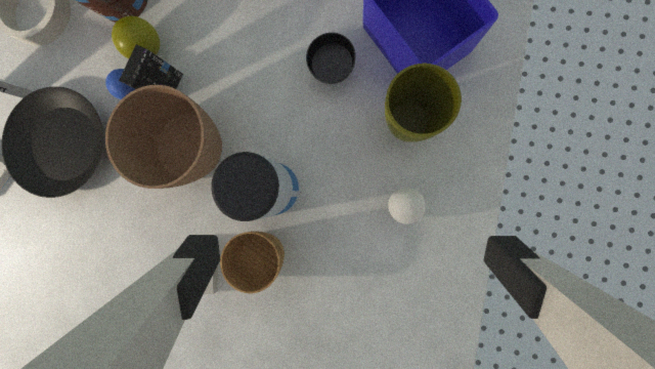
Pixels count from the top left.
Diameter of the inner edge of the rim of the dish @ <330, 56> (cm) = 5.8 centimetres
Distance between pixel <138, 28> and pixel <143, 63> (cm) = 6.5 centimetres
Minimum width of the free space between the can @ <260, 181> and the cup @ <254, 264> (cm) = 1.8 centimetres
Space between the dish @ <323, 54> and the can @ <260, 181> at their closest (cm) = 11.3 centimetres
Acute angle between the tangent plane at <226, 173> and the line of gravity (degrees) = 90°
